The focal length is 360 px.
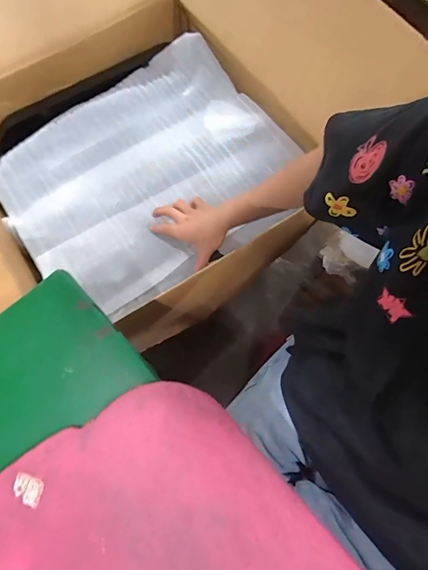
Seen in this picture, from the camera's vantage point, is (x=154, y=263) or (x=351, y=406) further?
(x=154, y=263)

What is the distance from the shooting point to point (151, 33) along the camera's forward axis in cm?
76.2

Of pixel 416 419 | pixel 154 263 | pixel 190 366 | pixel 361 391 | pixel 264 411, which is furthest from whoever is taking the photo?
pixel 190 366

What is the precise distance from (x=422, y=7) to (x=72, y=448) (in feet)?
4.700

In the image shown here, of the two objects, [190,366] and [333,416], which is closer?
[333,416]

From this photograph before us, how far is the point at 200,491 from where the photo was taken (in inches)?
10.00

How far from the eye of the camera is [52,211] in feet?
2.128

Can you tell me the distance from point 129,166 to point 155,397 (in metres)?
0.529

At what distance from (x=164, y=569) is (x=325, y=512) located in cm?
26.0

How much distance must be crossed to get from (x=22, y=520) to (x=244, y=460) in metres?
0.155

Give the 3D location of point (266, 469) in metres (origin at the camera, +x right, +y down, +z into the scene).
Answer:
(0.037, 0.132, 0.259)

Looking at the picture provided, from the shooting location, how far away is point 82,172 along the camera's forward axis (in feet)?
2.198

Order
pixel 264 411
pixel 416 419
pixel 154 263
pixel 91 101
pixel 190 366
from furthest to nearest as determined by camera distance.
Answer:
pixel 190 366 → pixel 91 101 → pixel 154 263 → pixel 264 411 → pixel 416 419

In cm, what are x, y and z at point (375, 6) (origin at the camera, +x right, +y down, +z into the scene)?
(28.7, -49.5, 62.4)

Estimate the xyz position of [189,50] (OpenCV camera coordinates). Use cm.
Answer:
(-5.1, -49.4, 73.1)

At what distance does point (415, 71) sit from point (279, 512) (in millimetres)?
722

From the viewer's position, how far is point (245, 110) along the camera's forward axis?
2.361 feet

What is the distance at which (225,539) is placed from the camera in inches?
9.72

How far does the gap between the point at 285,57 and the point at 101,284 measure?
56.5 centimetres

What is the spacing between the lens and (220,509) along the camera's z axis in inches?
9.92

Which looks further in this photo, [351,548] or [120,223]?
[120,223]

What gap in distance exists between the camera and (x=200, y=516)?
0.250 m

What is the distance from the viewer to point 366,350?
0.394 meters
